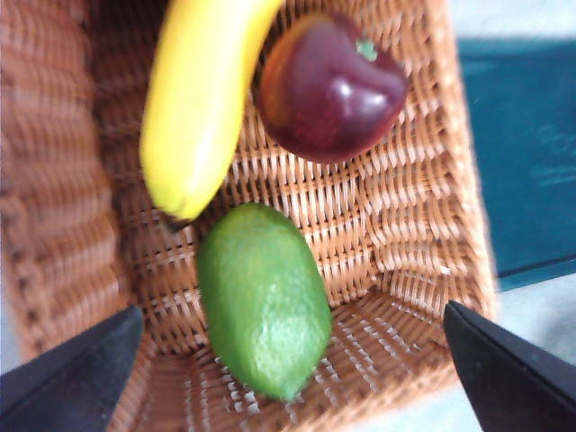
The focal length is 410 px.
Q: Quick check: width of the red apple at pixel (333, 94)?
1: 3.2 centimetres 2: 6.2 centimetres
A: 2
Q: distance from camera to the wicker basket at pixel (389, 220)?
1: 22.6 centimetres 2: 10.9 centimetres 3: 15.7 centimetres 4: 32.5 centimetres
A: 1
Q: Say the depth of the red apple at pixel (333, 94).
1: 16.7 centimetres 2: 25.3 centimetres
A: 1
